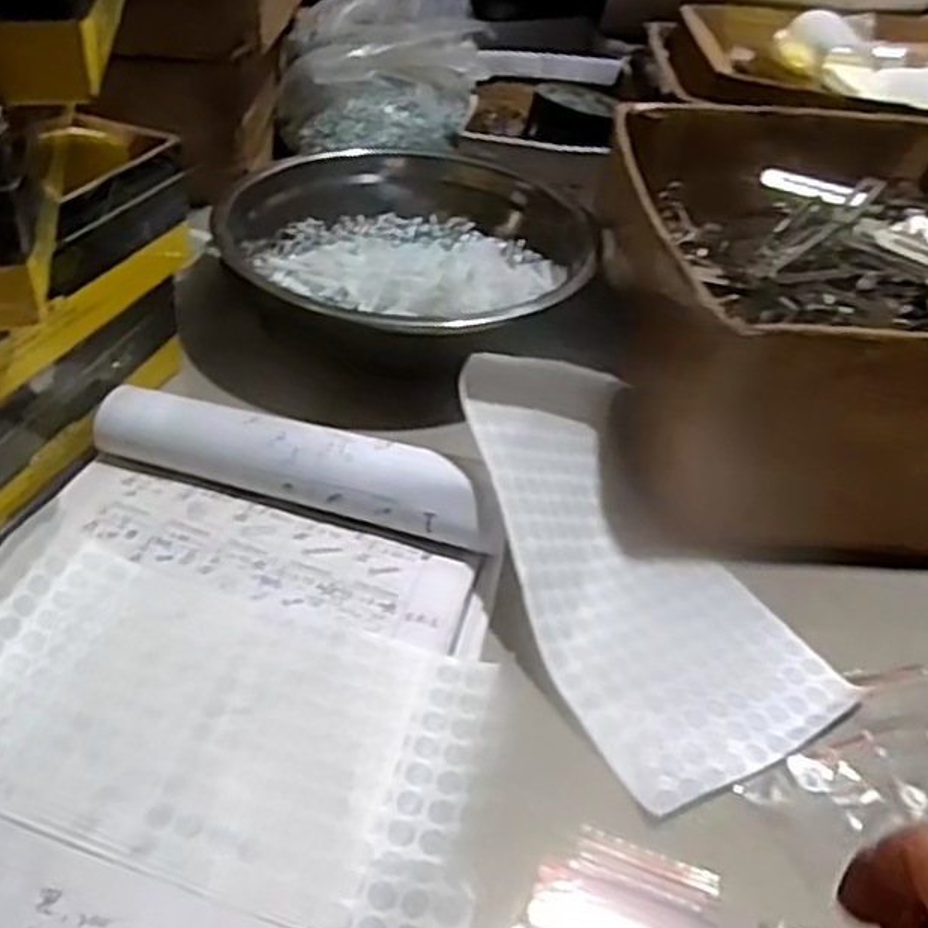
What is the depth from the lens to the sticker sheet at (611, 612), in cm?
43.4
